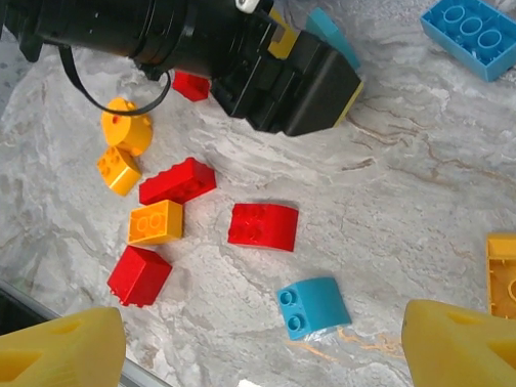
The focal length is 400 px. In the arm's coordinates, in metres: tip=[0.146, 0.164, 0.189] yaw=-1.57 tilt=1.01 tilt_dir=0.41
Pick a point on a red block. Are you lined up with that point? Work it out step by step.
Red block: at (137, 278)
Going straight down, the gripper lands at: (429, 343)
Error right in the image ≈ -0.210 m
Error up in the image ≈ 0.055 m
Image right, in the arm's axes = (cos(yaw), sin(yaw)) = (cos(-1.57), sin(-1.57)) = (0.001, -1.000)
Image up, in the arm's axes = (-sin(yaw), cos(yaw)) = (1.000, 0.001)
Move = error right * image right + error up * image up = -0.210 * (0.001, -1.000) + 0.055 * (1.000, 0.001) = (0.055, 0.210) m
Goal = tip + move = (0.146, 0.164) + (0.055, 0.210) = (0.201, 0.374) m
Length of the move = sqrt(0.055^2 + 0.210^2) = 0.217 m
Lined up (within 0.02 m)? 0.217 >= 0.02, so no
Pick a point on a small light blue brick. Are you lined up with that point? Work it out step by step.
Small light blue brick: at (476, 33)
Going straight down, the gripper lands at: (429, 343)
Error right in the image ≈ 0.068 m
Error up in the image ≈ 0.177 m
Image right, in the arm's axes = (cos(yaw), sin(yaw)) = (cos(-1.57), sin(-1.57)) = (0.001, -1.000)
Image up, in the arm's axes = (-sin(yaw), cos(yaw)) = (1.000, 0.001)
Move = error right * image right + error up * image up = 0.068 * (0.001, -1.000) + 0.177 * (1.000, 0.001) = (0.177, -0.068) m
Goal = tip + move = (0.146, 0.164) + (0.177, -0.068) = (0.323, 0.096) m
Length of the move = sqrt(0.177^2 + (-0.068)^2) = 0.190 m
Lined up (within 0.02 m)? 0.190 >= 0.02, so no
